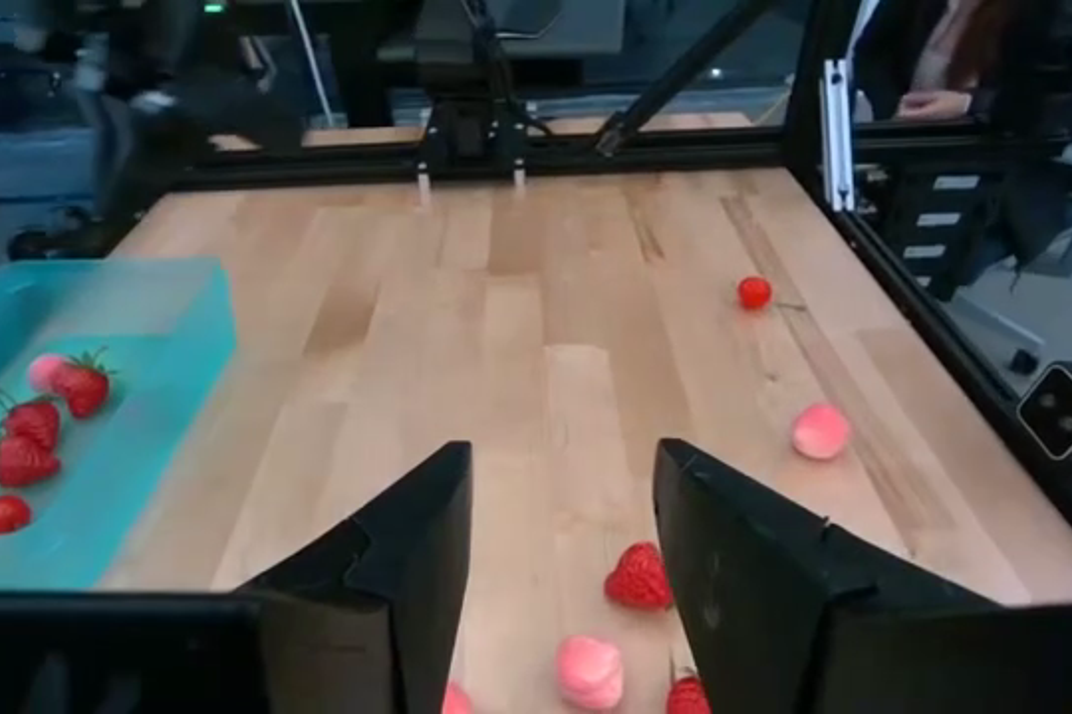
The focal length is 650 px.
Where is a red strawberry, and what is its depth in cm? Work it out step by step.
Location: (638, 588)
Edges: (627, 552), (642, 607)
Span in the image = √((642 - 627)² + (607 - 552)²) = 57 px
Real span ≈ 2.7 cm
Distance from the camera = focal length × real span / span in the image = 650 × 2.7 / 57 = 30.8 cm
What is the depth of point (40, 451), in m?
0.416
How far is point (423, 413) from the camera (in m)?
0.447
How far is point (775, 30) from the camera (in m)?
0.719
